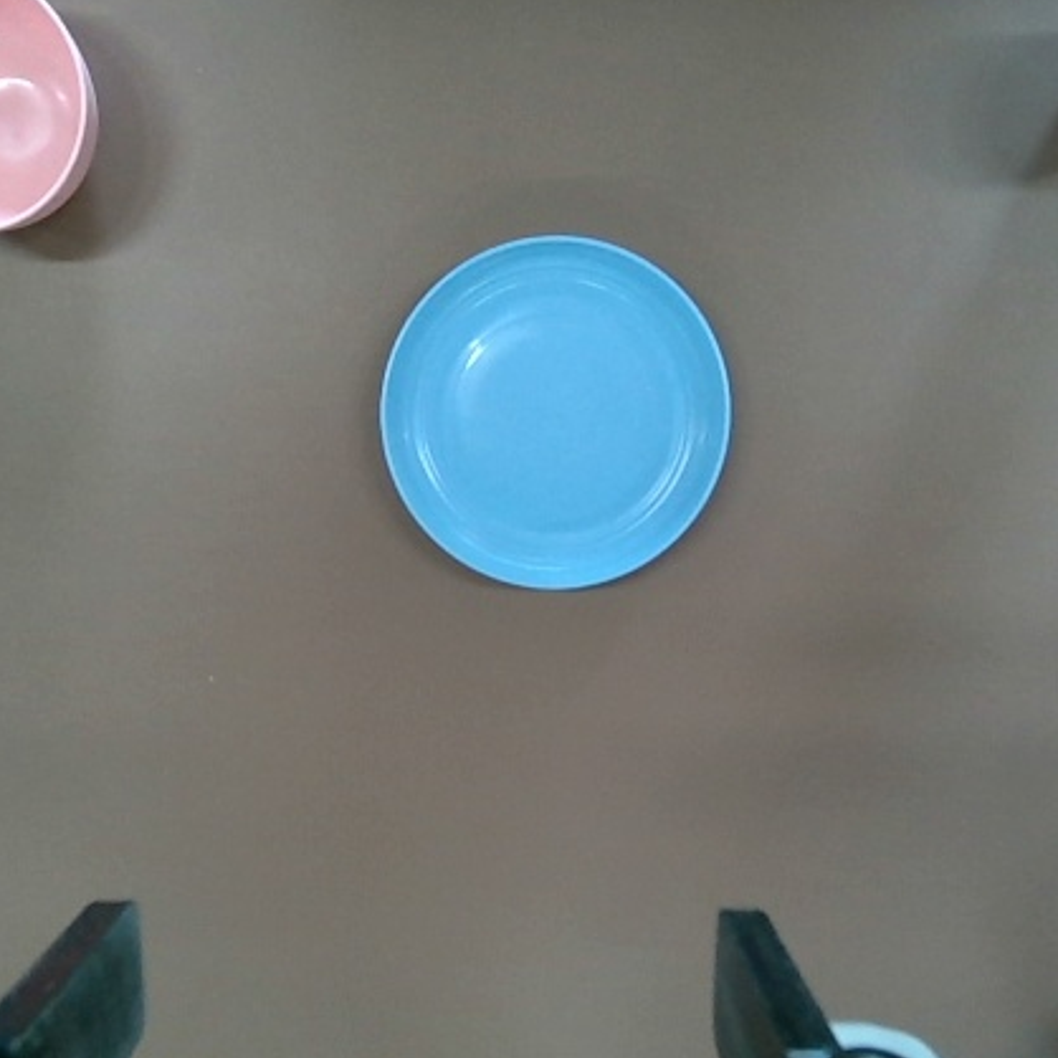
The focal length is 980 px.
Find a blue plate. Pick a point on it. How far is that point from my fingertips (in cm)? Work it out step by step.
Where the fingertips would meet: pixel (438, 932), depth ~ 16.4 cm
Blue plate: pixel (555, 413), depth ~ 57.6 cm
Forward = object depth - fingertip depth = 57.6 - 16.4 = 41.2 cm
Right of the fingertips ~ 4.2 cm
Down from the fingertips ~ -15.5 cm
Total distance = sqrt(forward**2 + right**2 + down**2) = sqrt(41.2**2 + 4.2**2 + (-15.5)**2) = 44.2 cm
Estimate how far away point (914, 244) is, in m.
0.556
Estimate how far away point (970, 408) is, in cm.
57.0
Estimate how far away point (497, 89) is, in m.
0.551
